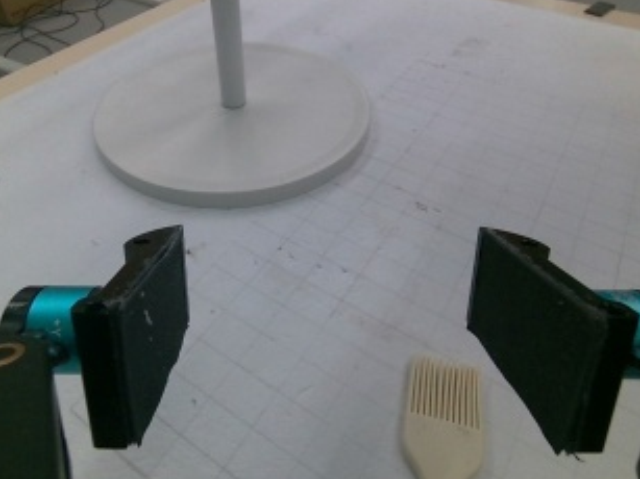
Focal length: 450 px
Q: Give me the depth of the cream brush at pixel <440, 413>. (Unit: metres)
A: 0.196
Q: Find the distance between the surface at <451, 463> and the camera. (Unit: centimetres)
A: 18.2
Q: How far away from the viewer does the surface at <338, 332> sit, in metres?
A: 0.226
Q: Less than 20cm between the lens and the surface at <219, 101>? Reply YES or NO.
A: NO.
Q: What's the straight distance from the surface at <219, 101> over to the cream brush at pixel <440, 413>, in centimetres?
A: 26.7
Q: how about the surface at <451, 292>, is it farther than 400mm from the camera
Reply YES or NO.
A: NO.
